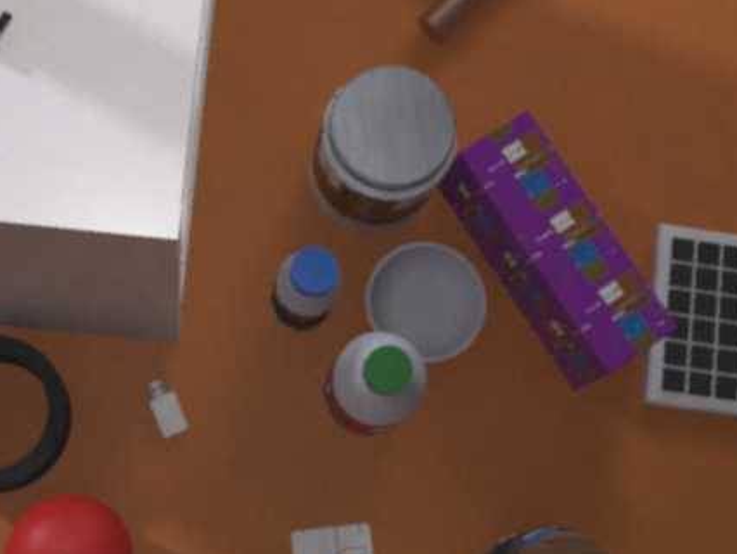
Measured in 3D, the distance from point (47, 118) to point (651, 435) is 21 in.
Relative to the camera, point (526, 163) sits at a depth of 41 in.
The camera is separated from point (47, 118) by 30 in.
